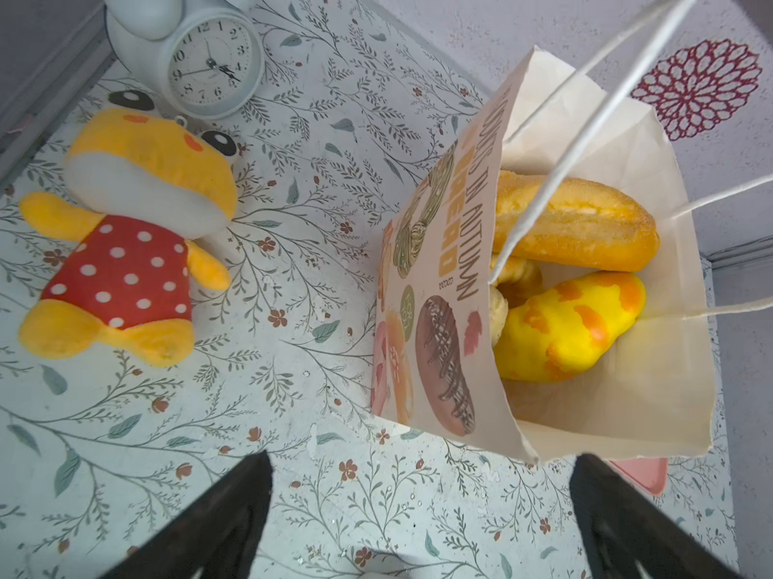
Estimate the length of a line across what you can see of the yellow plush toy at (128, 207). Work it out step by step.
Real size ≈ 20.3 cm
Edge pixels: (118, 346), (137, 90)
Apparent size = √((137 - 118)² + (346 - 90)²) = 257 px
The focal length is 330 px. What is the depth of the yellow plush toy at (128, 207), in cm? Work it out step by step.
Depth = focal length × real size / apparent size = 330 × 20.3 / 257 = 26.1 cm
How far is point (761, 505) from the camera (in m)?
0.64
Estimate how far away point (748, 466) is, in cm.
67.0
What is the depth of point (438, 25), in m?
0.53
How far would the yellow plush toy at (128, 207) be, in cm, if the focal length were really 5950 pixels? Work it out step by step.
Depth = focal length × real size / apparent size = 5950 × 20.3 / 257 = 470.0 cm
